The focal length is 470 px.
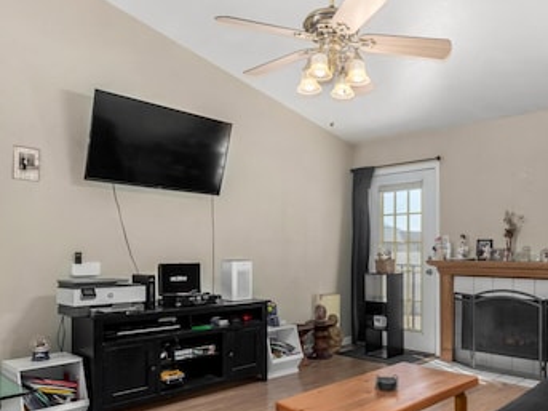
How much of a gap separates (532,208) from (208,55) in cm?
322

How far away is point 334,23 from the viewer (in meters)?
2.17

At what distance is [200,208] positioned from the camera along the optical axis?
4.44 meters

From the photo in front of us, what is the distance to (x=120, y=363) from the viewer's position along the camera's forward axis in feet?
10.9

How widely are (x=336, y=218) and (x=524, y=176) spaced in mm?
2174

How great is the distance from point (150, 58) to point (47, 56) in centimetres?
78

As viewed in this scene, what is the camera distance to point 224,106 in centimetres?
465

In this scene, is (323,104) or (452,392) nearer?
(452,392)

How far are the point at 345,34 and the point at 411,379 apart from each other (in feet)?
5.74

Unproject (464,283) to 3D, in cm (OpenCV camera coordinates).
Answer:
(187, 77, 436)

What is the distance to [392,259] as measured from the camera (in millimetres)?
5133

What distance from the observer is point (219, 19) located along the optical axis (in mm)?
2326

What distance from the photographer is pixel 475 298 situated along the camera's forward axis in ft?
13.9

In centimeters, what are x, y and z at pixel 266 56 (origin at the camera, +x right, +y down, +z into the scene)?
(-4, -124, 421)

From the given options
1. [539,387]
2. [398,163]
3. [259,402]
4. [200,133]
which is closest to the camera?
[539,387]

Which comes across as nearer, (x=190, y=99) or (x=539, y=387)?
(x=539, y=387)

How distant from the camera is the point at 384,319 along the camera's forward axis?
16.3ft

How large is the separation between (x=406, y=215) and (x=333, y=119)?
133cm

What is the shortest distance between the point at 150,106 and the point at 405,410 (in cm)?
298

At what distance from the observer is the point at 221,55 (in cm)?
437

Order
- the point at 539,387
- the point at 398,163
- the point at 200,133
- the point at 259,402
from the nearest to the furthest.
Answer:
1. the point at 539,387
2. the point at 259,402
3. the point at 200,133
4. the point at 398,163

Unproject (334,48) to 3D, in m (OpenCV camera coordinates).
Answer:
(0.30, -0.74, 2.31)

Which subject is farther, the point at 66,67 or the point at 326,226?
the point at 326,226
